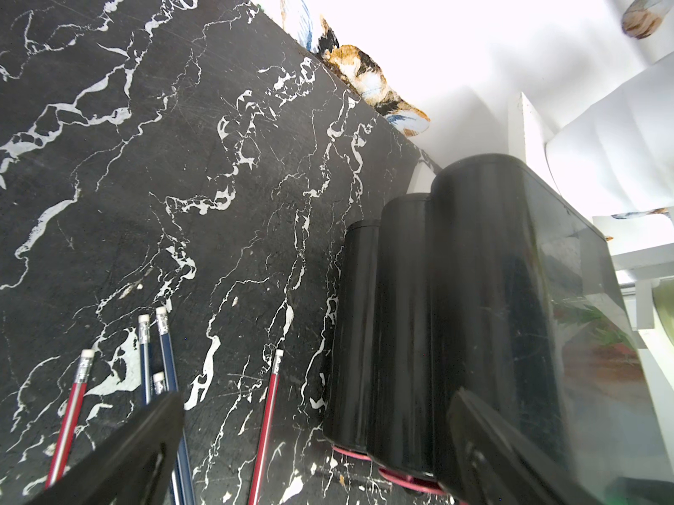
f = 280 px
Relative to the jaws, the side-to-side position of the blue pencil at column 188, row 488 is 3.6 in to the left.
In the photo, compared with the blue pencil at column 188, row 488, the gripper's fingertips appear higher.
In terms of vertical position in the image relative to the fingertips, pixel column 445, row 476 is further down.
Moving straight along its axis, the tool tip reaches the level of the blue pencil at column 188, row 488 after 1.6 in.
